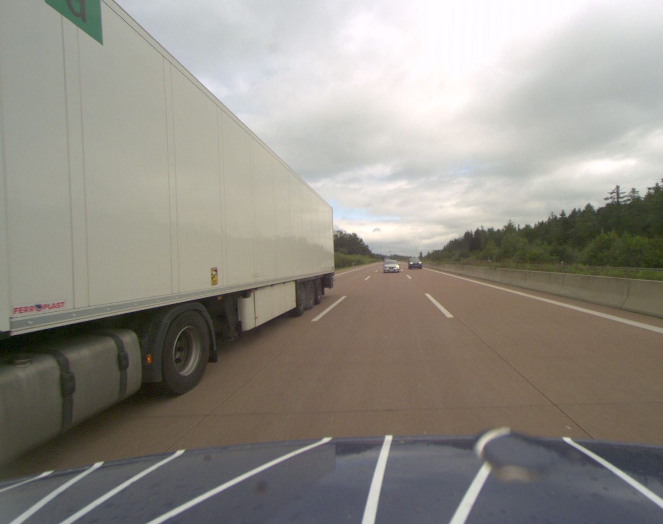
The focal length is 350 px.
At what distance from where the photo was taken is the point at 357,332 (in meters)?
8.02

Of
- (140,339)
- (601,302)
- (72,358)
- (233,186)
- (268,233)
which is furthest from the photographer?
(601,302)

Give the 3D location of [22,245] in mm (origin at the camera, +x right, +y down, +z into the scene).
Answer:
(-2027, -109, 2733)

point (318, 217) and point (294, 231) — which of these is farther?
point (318, 217)

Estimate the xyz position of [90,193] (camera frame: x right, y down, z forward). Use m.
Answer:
(-1.94, -0.57, 3.26)

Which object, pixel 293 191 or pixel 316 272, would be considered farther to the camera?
pixel 316 272

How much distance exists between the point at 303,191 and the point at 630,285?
367 inches

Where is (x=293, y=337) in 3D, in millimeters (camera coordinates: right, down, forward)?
(-759, 1671, 7993)

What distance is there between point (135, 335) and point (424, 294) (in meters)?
12.5

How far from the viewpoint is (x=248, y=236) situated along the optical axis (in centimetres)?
643

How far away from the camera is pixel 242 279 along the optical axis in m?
6.11

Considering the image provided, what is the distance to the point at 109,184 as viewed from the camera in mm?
3485

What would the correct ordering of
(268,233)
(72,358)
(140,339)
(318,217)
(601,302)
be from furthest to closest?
(318,217)
(601,302)
(268,233)
(140,339)
(72,358)

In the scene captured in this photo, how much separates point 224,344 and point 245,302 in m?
0.81

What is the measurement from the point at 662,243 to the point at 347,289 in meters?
61.2

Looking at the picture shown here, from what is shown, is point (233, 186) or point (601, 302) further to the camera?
point (601, 302)

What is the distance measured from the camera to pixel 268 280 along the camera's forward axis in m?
7.28

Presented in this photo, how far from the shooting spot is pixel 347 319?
978 centimetres

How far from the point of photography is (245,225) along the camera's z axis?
6.30m

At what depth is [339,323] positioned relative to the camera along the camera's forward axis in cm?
921

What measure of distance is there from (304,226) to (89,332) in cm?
739

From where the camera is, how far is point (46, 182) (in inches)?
114

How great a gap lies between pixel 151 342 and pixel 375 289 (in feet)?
50.2
